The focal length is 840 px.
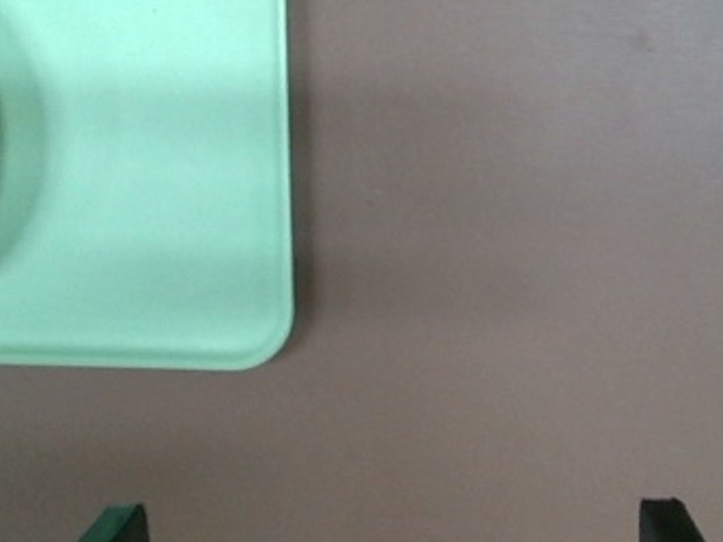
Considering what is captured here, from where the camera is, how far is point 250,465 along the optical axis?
480mm

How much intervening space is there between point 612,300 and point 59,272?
295mm

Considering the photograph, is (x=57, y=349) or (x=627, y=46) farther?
(x=57, y=349)

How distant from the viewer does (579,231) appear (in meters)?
0.420

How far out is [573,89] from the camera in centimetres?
40.3

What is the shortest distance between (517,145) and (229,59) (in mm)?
152

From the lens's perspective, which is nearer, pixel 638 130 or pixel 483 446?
pixel 638 130

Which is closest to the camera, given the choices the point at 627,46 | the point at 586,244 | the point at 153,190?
the point at 627,46

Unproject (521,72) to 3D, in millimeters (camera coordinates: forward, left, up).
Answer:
(405, -80, 99)

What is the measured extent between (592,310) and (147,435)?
0.255 meters

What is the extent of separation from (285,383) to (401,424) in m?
0.067

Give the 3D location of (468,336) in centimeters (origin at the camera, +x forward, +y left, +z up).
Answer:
(44.3, -5.7, -3.5)

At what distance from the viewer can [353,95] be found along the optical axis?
1.383 feet

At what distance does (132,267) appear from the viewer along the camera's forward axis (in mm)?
460

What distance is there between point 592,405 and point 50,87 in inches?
12.99

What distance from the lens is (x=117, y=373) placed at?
0.480 m

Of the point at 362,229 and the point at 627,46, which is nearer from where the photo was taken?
the point at 627,46

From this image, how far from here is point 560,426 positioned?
447 millimetres

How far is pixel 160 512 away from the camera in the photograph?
19.54 inches

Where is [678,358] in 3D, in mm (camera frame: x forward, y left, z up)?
(427, -167, -46)

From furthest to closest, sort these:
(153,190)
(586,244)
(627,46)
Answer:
(153,190) > (586,244) > (627,46)

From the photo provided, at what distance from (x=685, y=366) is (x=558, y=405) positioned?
0.070m

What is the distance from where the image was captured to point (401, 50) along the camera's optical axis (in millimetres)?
412
